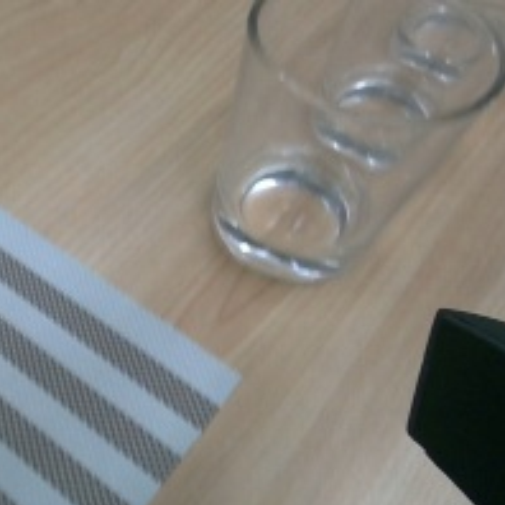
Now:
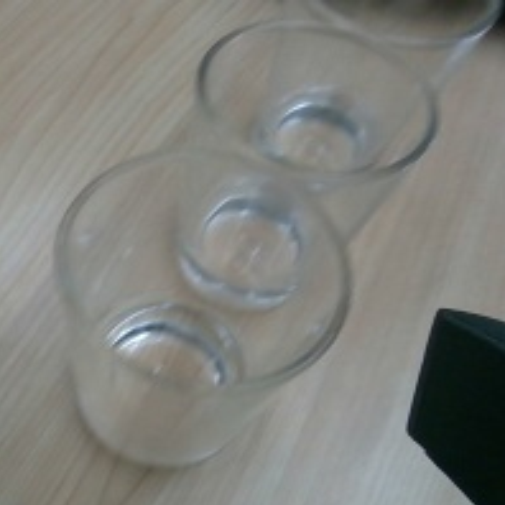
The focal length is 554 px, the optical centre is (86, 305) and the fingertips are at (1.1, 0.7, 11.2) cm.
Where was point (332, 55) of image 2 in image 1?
out of view
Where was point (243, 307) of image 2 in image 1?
[365, 168]
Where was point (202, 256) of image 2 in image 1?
[338, 119]
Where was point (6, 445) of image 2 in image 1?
[145, 247]
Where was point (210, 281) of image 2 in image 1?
[339, 144]
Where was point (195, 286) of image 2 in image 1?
[326, 144]
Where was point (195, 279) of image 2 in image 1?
[325, 141]
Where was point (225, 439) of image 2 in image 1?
[345, 268]
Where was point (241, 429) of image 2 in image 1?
[359, 264]
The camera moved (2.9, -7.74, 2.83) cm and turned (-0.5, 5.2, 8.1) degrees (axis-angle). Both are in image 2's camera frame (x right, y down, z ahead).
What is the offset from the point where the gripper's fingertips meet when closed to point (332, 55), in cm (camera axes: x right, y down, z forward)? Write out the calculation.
In image 1: out of view, so can't triangulate
Estimated depth ≈ 23.7 cm
Right of the camera = (x - centre x) · depth / focal length = (332 - 86) · 23.7 / 554 = 10.5 cm
Down from the camera = (y - centre y) · depth / focal length = (55 - 305) · 23.7 / 554 = -10.7 cm
Offset = (right, down, depth) - fingertips = (10.5, -10.7, 23.7) - (1.1, 0.7, 11.2) = (9.4, -11.4, 12.5) cm
Between the fingers? no
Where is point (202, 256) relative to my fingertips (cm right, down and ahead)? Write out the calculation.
In image 1: (338, 119)
Lens distortion: small
With the camera's turn undone = (338, 119) rotated by (0.5, -5.2, -8.1) degrees = (253, 91)
Parallax in y = 91 - 256 = -165 px
Pixels from centre = 91 - 305 = -214 px
Depth = (focal length · move down - pixels from centre · move ahead) / parallax = (554 · (-7.74) - (-214) · 2.83) / (-165) = (-4287.96 - (-605.62)) / (-165) = -3682.34 / (-165) = 22.3 cm
Right of the camera = (x - centre x) · depth / focal length = (202 - 86) · 22.3 / 554 = 4.7 cm
Down from the camera = (y - centre y) · depth / focal length = (256 - 305) · 22.3 / 554 = -2.0 cm
Offset = (right, down, depth) - fingertips = (4.7, -2.0, 22.3) - (1.1, 0.7, 11.2) = (3.6, -2.7, 11.1) cm
Between the fingers? no
